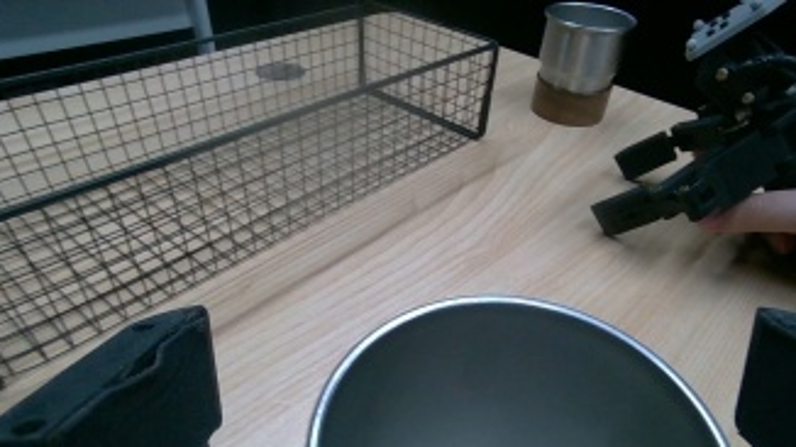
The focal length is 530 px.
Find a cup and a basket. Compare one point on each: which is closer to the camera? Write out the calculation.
Cup: at (575, 91), depth ≈ 46.0 cm
Basket: at (125, 169), depth ≈ 22.6 cm
Depths: 22.6 < 46.0
Closer: basket
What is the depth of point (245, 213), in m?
0.344
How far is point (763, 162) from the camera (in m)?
0.291
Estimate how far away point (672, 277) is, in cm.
32.6
